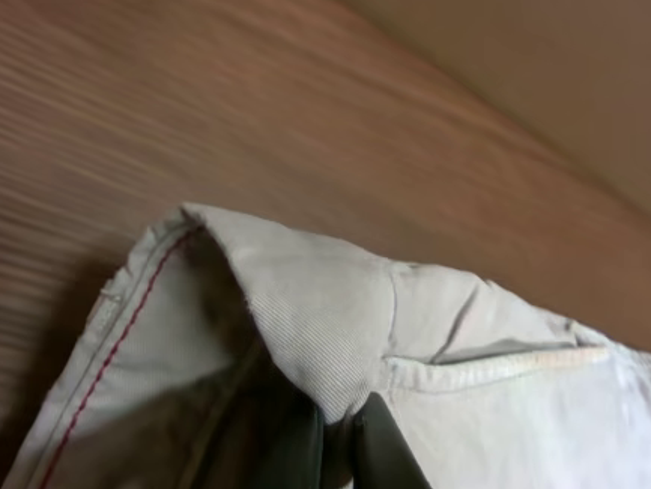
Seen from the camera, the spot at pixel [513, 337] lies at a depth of 0.203 metres.
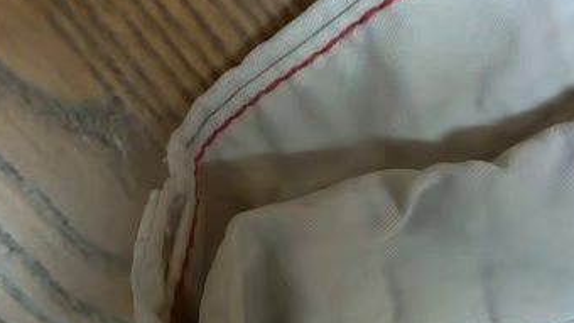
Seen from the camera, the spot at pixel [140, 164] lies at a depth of 0.096 metres.
